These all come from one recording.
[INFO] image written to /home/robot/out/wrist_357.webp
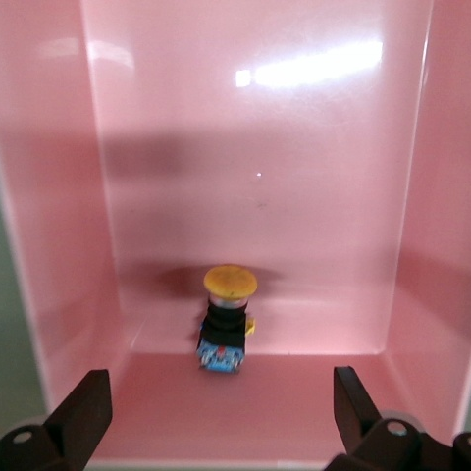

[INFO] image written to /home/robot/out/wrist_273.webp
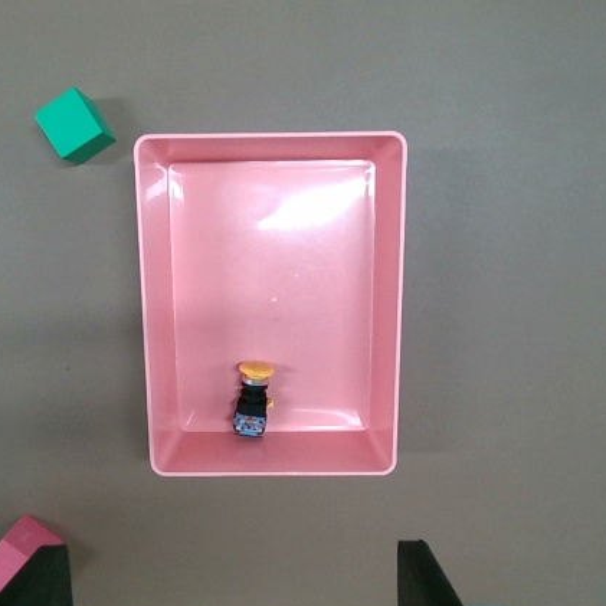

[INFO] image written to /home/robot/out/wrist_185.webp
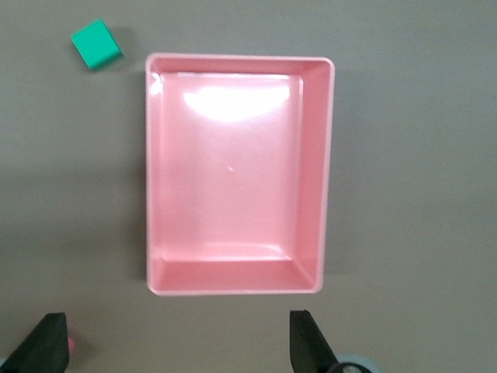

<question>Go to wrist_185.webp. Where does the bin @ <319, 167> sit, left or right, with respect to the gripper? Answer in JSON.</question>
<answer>{"estimate": "right"}</answer>
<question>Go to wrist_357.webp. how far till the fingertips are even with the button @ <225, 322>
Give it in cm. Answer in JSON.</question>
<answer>{"estimate_cm": 11.7}</answer>
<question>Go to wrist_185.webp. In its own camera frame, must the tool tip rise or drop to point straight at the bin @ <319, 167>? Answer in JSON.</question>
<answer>{"estimate": "up"}</answer>
